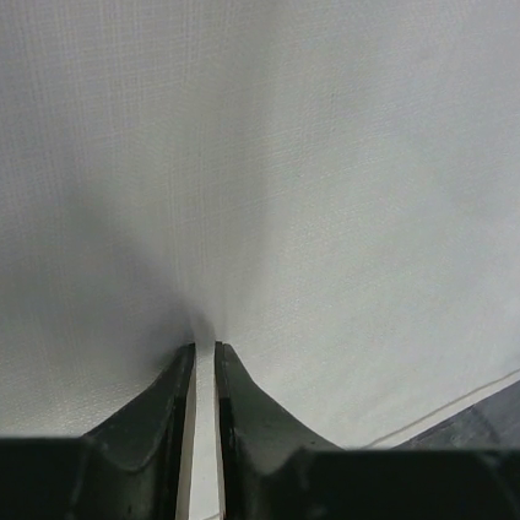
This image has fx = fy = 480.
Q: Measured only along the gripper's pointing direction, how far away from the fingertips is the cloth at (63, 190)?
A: 0.006 m
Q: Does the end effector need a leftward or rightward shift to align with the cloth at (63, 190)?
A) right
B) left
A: B)
